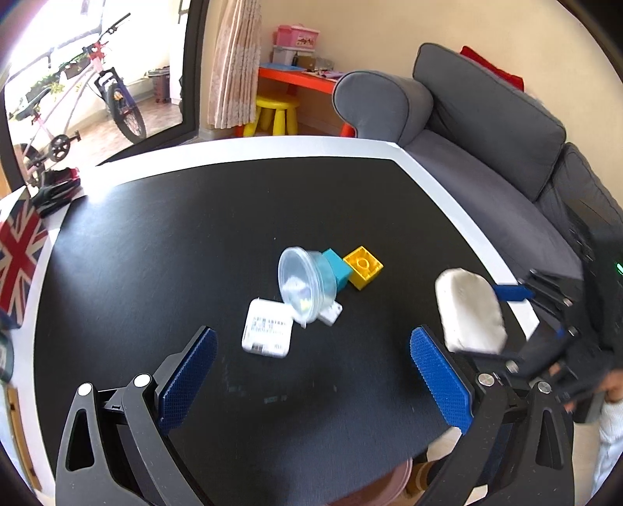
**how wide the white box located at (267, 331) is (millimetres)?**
40

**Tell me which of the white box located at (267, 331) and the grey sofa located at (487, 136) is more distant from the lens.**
grey sofa

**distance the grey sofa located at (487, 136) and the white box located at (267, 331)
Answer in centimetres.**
111.9

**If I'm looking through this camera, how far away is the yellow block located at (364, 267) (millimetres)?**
244

